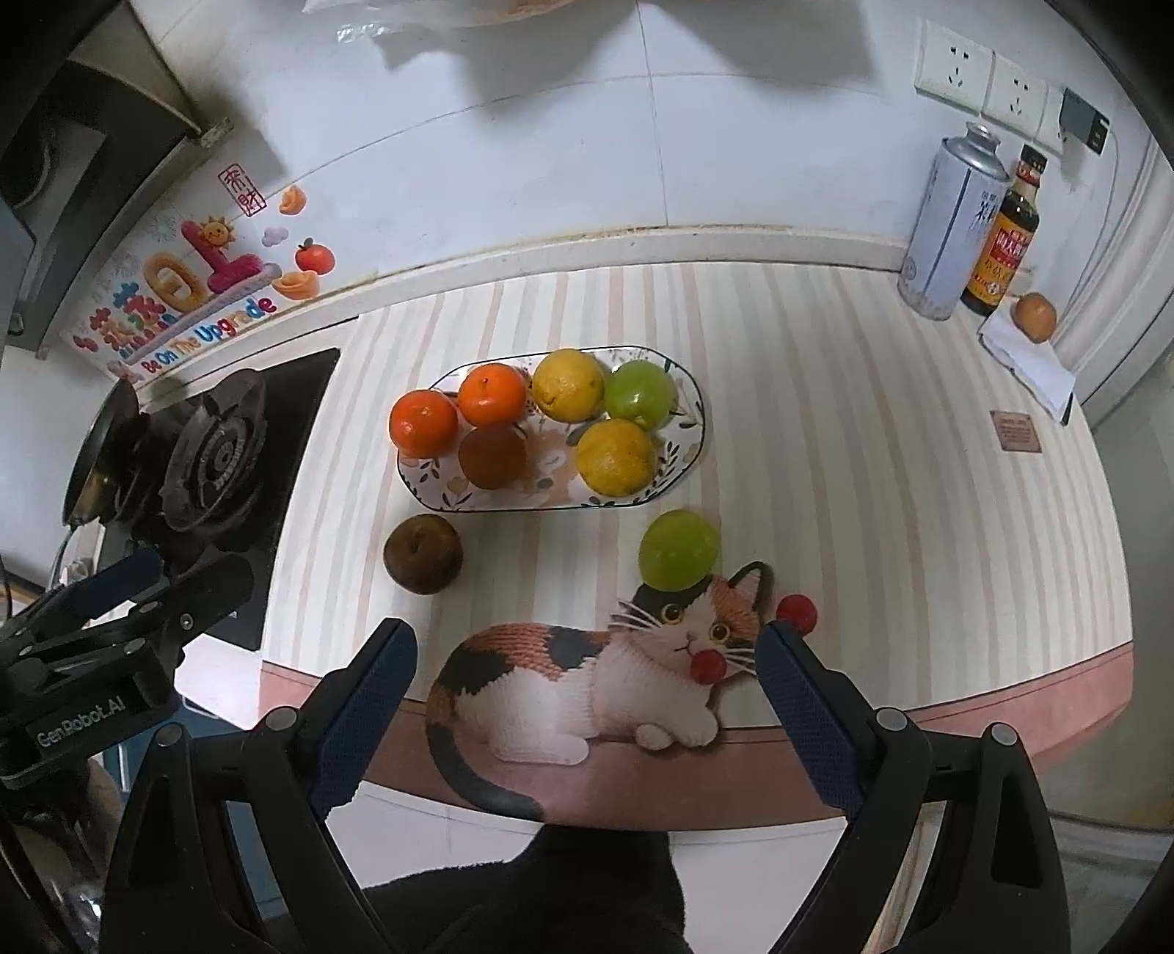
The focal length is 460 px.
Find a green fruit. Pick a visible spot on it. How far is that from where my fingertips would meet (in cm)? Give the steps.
Where the fingertips would meet: at (588, 623), depth ≈ 12.9 cm
Green fruit: at (679, 550), depth ≈ 30.2 cm
Forward = object depth - fingertip depth = 30.2 - 12.9 = 17.3 cm
Right of the fingertips ≈ 6.3 cm
Down from the fingertips ≈ -0.1 cm
Total distance = sqrt(forward^2 + right^2 + down^2) = sqrt(17.3^2 + 6.3^2 + (-0.1)^2) = 18.4 cm
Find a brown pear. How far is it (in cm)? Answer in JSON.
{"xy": [423, 553], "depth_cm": 32.8}
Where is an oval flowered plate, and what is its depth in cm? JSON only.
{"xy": [699, 431], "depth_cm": 35.0}
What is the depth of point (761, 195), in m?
0.378
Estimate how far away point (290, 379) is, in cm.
52.8
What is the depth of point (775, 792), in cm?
25.9
